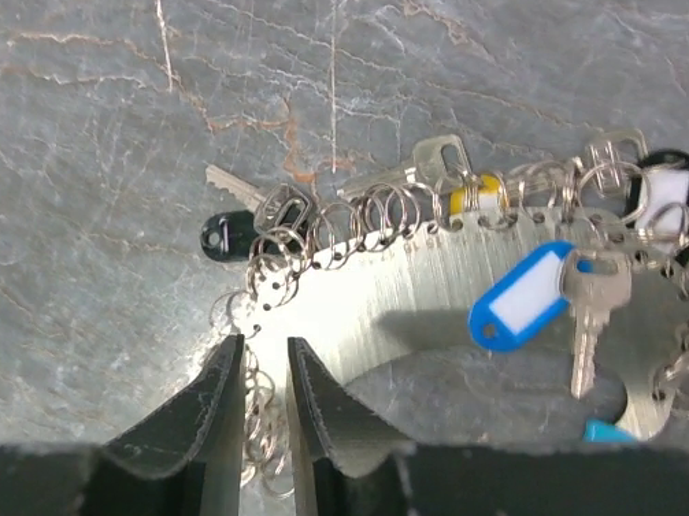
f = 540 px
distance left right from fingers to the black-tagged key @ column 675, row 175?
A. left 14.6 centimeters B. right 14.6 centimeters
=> B.
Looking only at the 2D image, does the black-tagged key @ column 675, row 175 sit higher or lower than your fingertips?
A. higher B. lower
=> A.
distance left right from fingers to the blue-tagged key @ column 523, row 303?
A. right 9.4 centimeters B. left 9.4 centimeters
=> A.
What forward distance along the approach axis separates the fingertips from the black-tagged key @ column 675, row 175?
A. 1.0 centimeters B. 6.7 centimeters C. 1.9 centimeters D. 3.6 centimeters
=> B.
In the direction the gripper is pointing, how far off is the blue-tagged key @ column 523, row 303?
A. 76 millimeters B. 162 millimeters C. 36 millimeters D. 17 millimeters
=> C.
